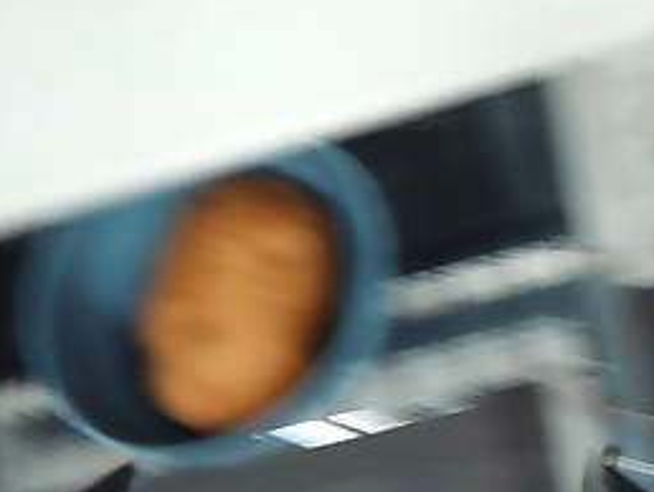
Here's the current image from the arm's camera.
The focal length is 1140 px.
(1) Judging by depth only, is the surface at [160, 348] nearer to the viewer than the surface at [498, 363]? Reply YES or NO.
Solution: YES
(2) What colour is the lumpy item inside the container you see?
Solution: Orange-brown
(3) What's the depth of the potato at [234, 297] in this frame? Write numbers in words.
Solution: Thirty-six centimetres
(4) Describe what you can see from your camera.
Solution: The view is blurry and tilted, with a rounded blue container holding a lumpy orange-brown item. A plain white surface covers the top of the view and partly hides the container's upper edge. Behind it are dark areas and pale grey bands, with small bright white patches near the bottom.
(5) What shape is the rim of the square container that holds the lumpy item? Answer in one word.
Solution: Round
